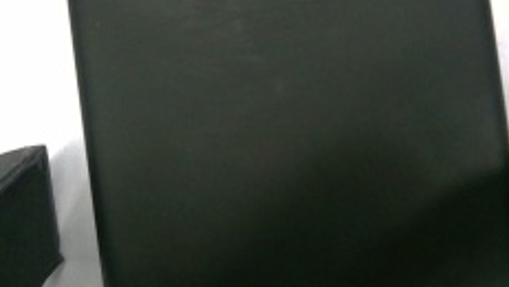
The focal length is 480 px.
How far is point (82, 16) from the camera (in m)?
0.089
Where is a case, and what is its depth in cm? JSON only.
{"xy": [294, 137], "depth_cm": 8.0}
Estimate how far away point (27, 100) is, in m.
0.098
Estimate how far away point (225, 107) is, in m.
0.080
